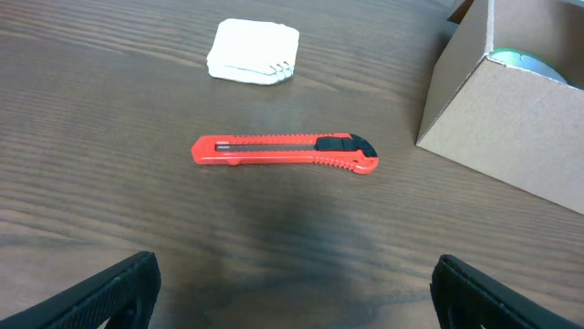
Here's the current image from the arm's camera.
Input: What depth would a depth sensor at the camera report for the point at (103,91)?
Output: 0.254 meters.
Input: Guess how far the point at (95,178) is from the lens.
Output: 0.209 meters.
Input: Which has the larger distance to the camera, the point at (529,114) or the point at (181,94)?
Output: The point at (181,94).
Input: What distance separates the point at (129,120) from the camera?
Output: 0.241 meters.
